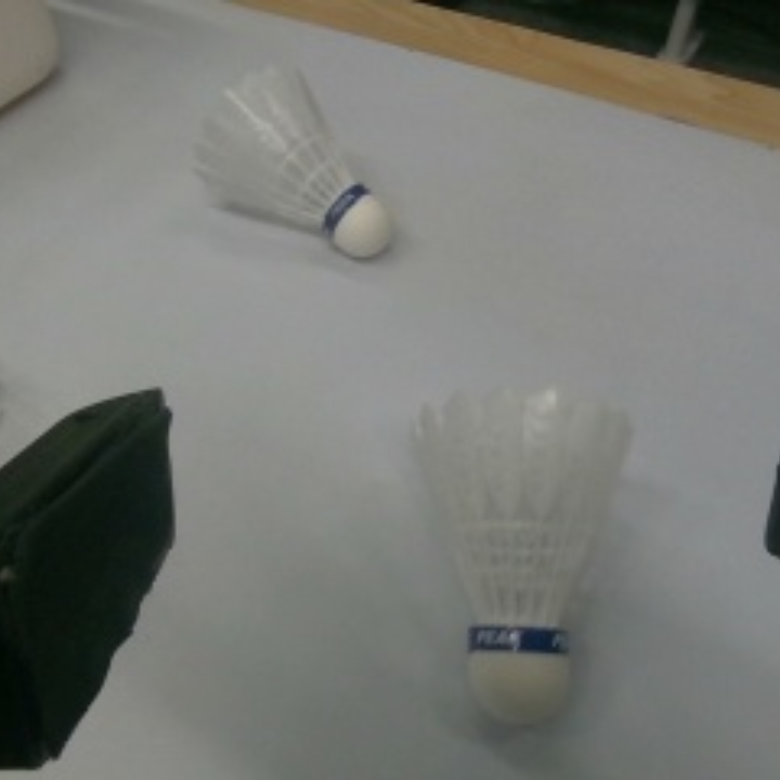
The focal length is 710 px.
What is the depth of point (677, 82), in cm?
42.5
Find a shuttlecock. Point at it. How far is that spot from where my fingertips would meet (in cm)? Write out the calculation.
Where the fingertips would meet: at (454, 430), depth ~ 11.2 cm
Shuttlecock: at (521, 537), depth ~ 18.2 cm
Ahead = object depth - fingertip depth = 18.2 - 11.2 = 7.0 cm
Right of the fingertips ~ 2.3 cm
Down from the fingertips ~ 3.2 cm
Total distance = sqrt(ahead**2 + right**2 + down**2) = sqrt(7.0**2 + 2.3**2 + 3.2**2) = 8.0 cm
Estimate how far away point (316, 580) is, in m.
0.213
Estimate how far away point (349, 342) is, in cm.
27.0
